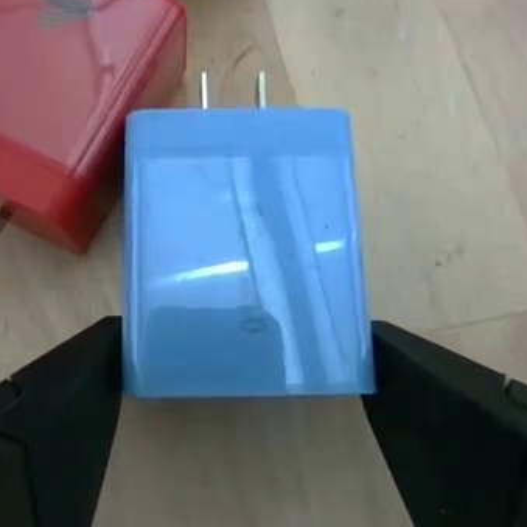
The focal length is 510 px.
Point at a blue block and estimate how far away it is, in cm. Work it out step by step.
Pixel: (246, 319)
Edges: (248, 109), (248, 395)
Span in pixels = 395 - 109 = 286 px
Physical span: about 5.2 cm
Depth = focal length * physical span / span in pixels = 510 * 5.2 / 286 = 9.3 cm
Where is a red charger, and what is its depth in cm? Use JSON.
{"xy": [53, 53], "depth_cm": 9.9}
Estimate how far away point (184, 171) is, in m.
0.094
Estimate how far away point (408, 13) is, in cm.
13.6
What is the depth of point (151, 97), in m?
0.108
